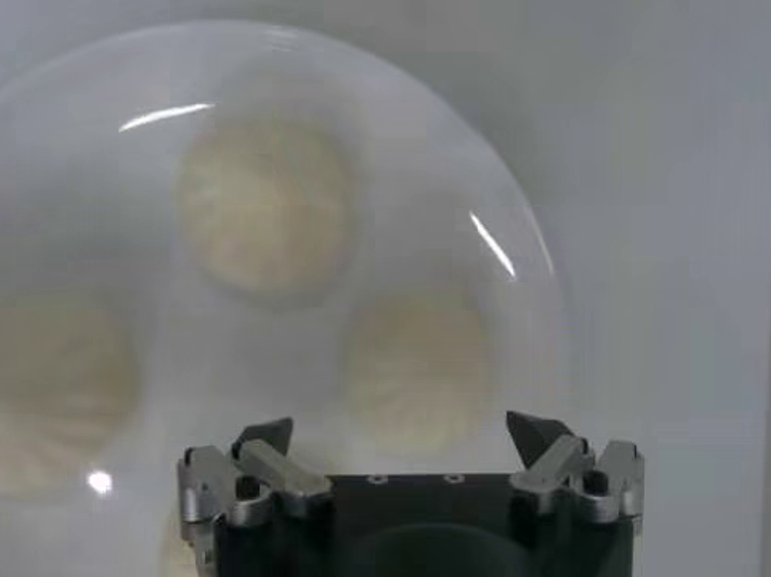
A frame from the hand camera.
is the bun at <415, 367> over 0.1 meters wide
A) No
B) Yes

A

